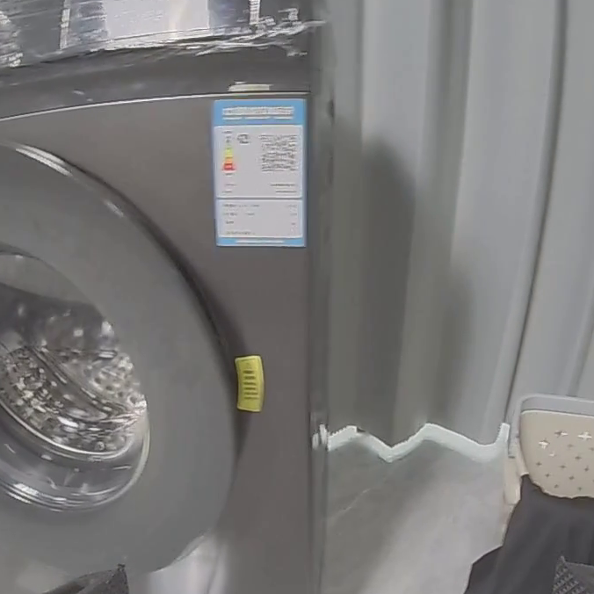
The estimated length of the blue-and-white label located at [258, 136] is 4.4 inches.
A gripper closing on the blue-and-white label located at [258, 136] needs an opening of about 2.7 inches.
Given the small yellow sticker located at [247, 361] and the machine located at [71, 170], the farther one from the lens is the small yellow sticker.
